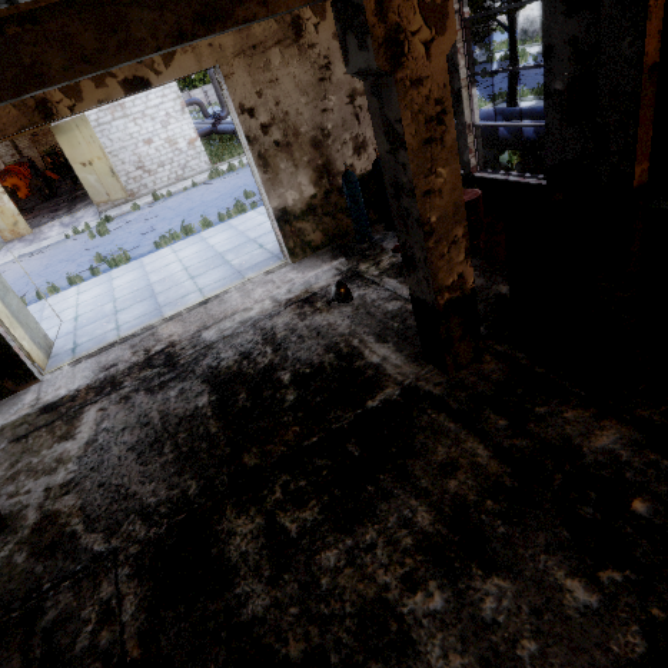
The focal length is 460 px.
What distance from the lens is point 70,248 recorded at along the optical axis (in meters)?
19.4

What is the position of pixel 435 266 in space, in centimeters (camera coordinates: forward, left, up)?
(489, -108, 70)

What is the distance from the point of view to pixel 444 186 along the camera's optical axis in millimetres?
4573

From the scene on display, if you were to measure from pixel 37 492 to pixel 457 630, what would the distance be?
5629mm

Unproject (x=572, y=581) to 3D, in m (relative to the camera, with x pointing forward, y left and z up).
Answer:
(3.29, -1.79, -1.86)

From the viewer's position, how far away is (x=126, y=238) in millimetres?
17914

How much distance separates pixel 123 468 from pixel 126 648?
2516 millimetres

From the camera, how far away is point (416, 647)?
10.5 ft

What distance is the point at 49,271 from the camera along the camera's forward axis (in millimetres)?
17064

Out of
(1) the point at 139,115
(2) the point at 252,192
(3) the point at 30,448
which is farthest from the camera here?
(1) the point at 139,115

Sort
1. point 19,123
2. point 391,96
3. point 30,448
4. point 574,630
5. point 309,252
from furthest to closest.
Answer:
point 309,252 → point 19,123 → point 30,448 → point 391,96 → point 574,630

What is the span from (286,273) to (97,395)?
437cm

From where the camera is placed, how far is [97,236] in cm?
1928

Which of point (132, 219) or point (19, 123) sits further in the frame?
point (132, 219)

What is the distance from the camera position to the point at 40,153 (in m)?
67.1

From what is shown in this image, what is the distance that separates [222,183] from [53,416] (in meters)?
16.2

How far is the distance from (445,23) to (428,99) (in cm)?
57

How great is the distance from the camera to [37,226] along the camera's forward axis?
24.3 metres

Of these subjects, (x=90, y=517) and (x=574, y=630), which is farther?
(x=90, y=517)

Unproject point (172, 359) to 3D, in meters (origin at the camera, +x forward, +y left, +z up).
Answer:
(8.16, 2.87, -0.48)

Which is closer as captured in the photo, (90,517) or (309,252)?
(90,517)

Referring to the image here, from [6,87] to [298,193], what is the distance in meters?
7.08

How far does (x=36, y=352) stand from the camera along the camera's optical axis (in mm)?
9355
